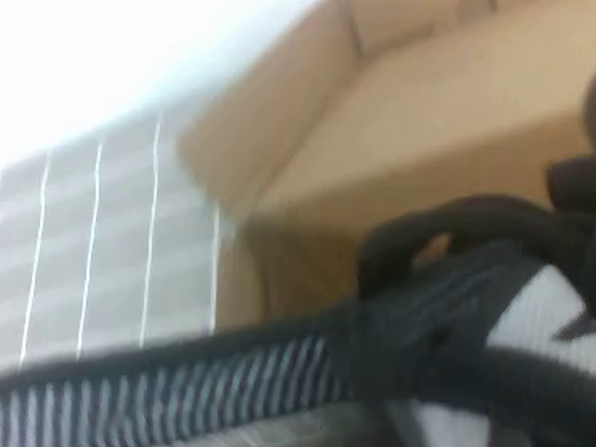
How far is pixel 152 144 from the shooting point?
62.6 centimetres

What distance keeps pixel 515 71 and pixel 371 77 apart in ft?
0.36

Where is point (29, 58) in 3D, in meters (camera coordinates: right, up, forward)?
(-0.184, 0.114, 0.652)

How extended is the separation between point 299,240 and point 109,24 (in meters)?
0.30

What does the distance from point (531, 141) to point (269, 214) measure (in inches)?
3.94

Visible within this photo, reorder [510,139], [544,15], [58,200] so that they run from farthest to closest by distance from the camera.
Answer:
[58,200] → [544,15] → [510,139]

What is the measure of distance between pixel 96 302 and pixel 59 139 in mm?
158

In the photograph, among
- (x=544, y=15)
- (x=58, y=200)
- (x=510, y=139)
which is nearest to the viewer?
(x=510, y=139)

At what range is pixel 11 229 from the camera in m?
0.67

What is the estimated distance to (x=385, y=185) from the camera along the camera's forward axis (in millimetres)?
372

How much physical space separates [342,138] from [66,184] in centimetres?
29.2

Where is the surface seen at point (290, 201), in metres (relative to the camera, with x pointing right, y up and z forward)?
(-0.003, 0.009, 0.379)

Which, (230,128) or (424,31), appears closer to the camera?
(230,128)

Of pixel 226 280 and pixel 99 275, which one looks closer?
pixel 226 280

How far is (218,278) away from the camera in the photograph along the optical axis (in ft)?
1.20

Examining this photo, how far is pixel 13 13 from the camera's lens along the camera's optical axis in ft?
2.05

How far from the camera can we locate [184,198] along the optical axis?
23.09 inches

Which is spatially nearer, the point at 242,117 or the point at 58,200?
the point at 242,117

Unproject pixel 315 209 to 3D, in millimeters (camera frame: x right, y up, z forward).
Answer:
(7, 5, 380)

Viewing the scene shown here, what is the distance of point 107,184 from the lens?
2.071 feet

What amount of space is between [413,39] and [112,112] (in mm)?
227

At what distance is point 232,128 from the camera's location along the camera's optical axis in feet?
1.36

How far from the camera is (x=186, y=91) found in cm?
64.5
